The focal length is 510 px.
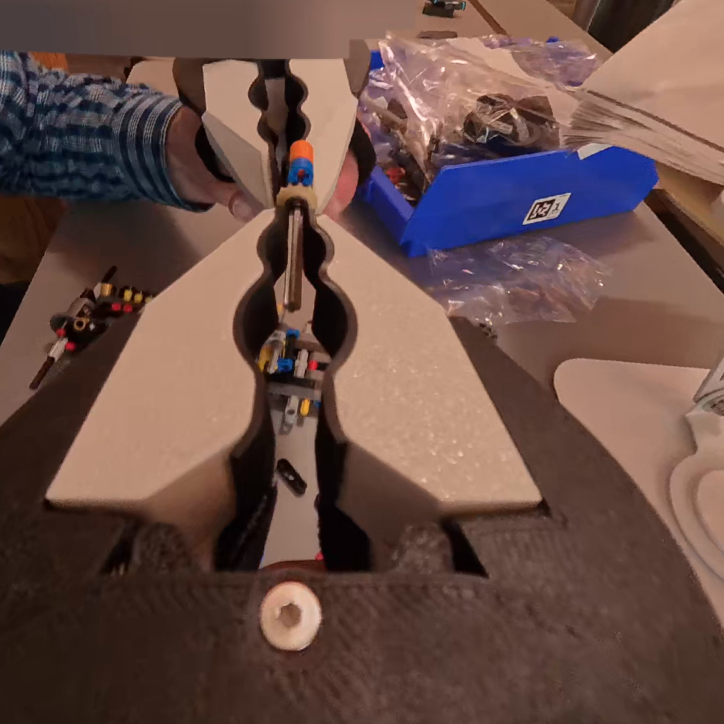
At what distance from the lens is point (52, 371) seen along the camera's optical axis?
32.6 centimetres

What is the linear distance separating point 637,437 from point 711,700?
34.7 centimetres

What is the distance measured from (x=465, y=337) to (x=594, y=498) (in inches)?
1.23

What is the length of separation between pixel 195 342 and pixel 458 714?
0.06 metres

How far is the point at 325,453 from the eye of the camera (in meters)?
0.08

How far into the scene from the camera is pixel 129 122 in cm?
33.2

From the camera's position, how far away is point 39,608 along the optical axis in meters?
0.05

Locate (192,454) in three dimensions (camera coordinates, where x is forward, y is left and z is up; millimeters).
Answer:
(70, 24, -12)

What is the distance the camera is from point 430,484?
7.2 centimetres

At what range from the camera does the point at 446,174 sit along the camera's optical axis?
14.30 inches

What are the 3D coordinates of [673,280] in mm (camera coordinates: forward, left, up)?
(483, -268, 80)

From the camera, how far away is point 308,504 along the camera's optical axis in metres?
0.31

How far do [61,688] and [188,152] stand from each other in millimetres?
334

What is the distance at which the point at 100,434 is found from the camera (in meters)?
0.07

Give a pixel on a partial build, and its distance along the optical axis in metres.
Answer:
(291,367), 0.338 metres
